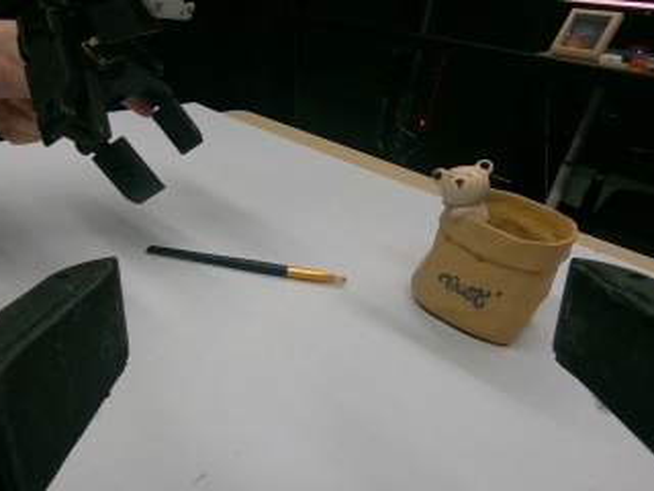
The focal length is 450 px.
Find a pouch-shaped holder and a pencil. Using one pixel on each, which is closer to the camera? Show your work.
Pouch-shaped holder: pixel (485, 275), depth ~ 26.3 cm
Pencil: pixel (246, 264), depth ~ 32.7 cm
Depths: 26.3 < 32.7
Closer to the camera: pouch-shaped holder
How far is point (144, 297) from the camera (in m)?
0.290
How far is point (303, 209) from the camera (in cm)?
42.5
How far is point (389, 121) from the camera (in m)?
1.939
